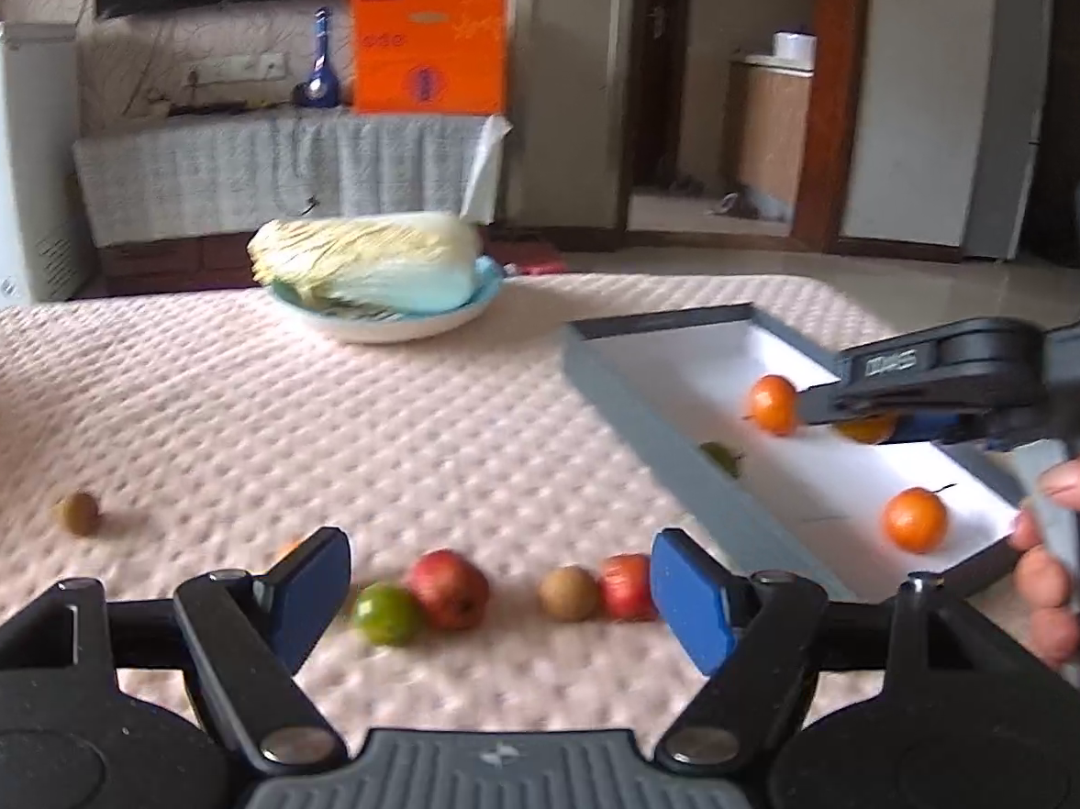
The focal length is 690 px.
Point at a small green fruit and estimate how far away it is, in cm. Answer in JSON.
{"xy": [389, 615], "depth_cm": 26.9}
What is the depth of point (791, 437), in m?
0.430
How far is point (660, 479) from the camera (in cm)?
38.7
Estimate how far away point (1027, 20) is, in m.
2.253
